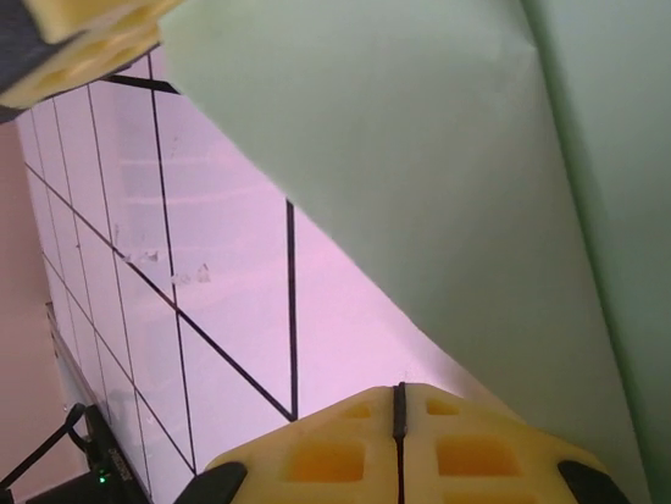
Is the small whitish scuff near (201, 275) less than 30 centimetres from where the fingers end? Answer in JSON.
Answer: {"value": true}
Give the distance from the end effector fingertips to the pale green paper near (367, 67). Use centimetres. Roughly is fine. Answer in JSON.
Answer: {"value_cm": 6}
